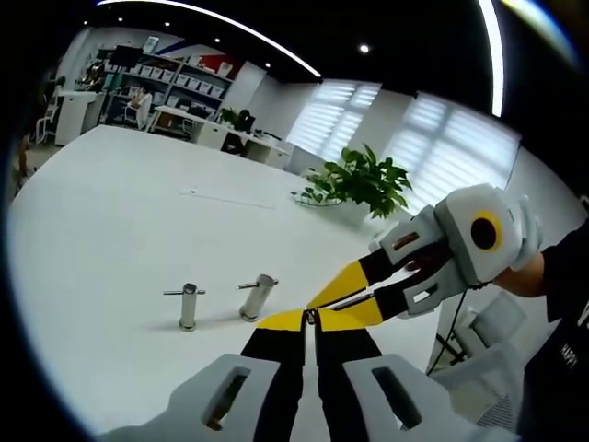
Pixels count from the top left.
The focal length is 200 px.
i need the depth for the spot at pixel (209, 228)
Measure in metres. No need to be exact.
0.33 metres
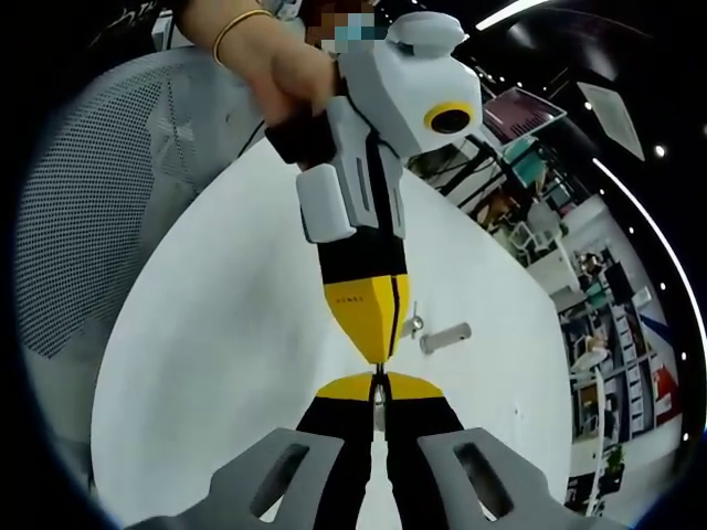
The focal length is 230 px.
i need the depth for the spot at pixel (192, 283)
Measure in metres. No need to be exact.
0.17 metres
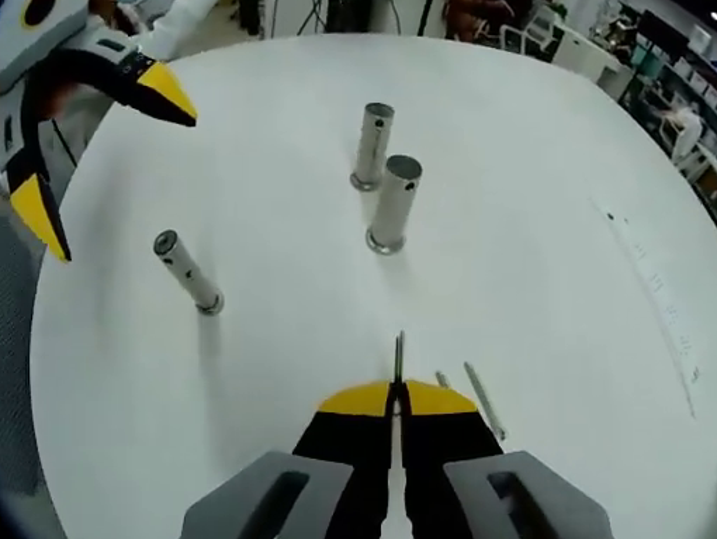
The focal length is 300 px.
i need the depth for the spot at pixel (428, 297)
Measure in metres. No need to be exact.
0.18 metres
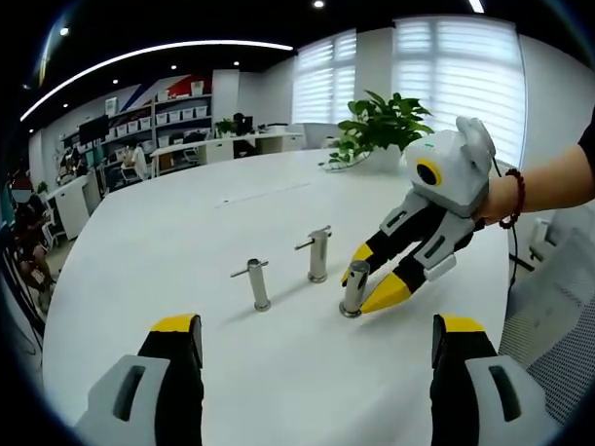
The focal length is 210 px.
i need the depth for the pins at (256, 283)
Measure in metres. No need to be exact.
0.19 metres
